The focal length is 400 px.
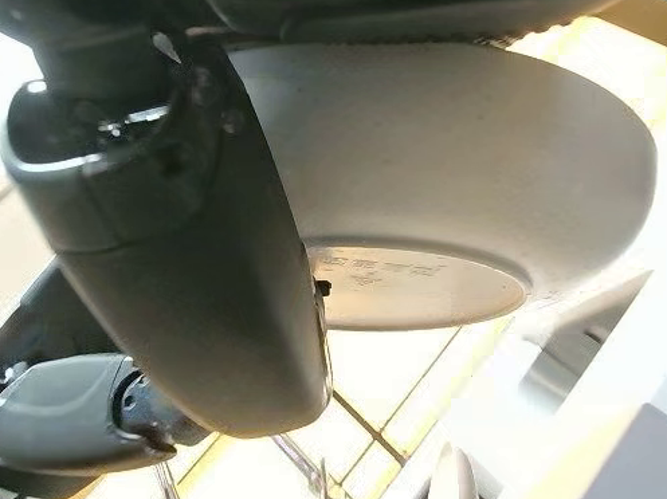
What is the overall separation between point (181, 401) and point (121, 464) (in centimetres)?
7.5

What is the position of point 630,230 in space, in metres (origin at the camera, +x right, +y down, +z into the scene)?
(0.072, -0.005, 0.101)

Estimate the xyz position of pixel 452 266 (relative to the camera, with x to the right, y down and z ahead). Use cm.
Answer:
(3.7, 0.5, 12.6)

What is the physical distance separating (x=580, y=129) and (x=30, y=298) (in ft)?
0.655

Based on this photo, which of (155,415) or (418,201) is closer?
(418,201)

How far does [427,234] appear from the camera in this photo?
8.8cm

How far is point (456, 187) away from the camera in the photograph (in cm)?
8.1

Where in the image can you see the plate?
[455, 160]

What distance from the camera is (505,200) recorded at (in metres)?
0.086

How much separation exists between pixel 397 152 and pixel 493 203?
26mm

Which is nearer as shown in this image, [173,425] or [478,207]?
[478,207]

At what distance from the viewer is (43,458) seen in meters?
0.127

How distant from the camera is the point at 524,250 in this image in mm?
94

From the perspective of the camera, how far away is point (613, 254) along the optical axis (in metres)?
0.105

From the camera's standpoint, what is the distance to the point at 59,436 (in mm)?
126

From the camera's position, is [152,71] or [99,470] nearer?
[152,71]

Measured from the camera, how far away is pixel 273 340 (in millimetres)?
69
